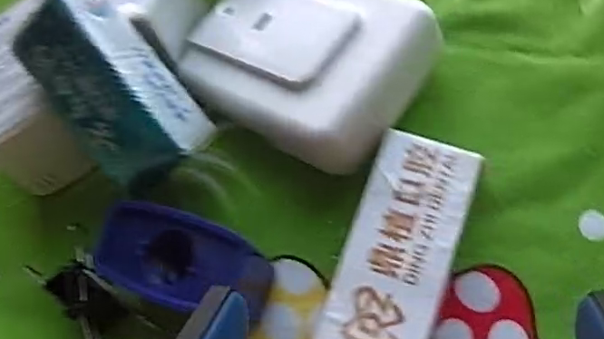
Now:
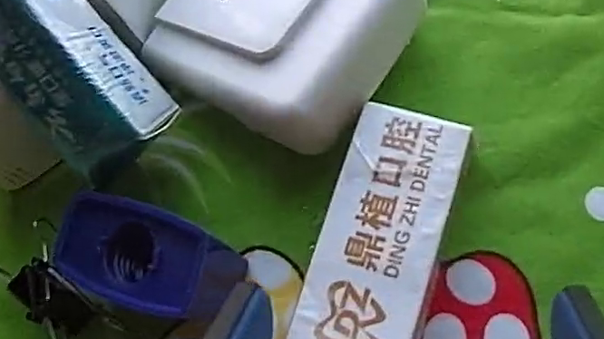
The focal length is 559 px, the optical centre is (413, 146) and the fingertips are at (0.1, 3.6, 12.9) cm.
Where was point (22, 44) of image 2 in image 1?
[71, 60]
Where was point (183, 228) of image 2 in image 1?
[225, 236]
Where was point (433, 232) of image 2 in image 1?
[447, 247]
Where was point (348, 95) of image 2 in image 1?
[374, 124]
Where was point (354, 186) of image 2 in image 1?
[377, 203]
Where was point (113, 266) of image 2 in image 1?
[151, 268]
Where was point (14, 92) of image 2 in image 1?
[58, 104]
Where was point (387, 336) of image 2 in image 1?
[406, 336]
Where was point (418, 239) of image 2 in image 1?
[435, 252]
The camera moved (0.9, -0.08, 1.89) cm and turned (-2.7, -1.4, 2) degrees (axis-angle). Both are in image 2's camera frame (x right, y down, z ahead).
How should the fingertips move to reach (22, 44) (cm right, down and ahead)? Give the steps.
In image 1: (71, 60)
Lens distortion: too large to triangulate
Depth ≈ 12.8 cm
Right of the camera ≈ -11.1 cm
Down from the camera ≈ -2.9 cm
Offset = (right, down, depth) - fingertips = (-11.1, -2.9, 12.8) - (0.1, 3.6, 12.9) = (-11.2, -6.5, -0.1) cm
Would closing now pinch that exact spot? no
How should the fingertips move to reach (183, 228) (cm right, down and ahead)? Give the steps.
In image 1: (225, 236)
Lens distortion: too large to triangulate
Depth ≈ 13.0 cm
Right of the camera ≈ -5.7 cm
Down from the camera ≈ 2.1 cm
Offset = (right, down, depth) - fingertips = (-5.7, 2.1, 13.0) - (0.1, 3.6, 12.9) = (-5.8, -1.5, 0.1) cm
Would closing now pinch that exact spot? no
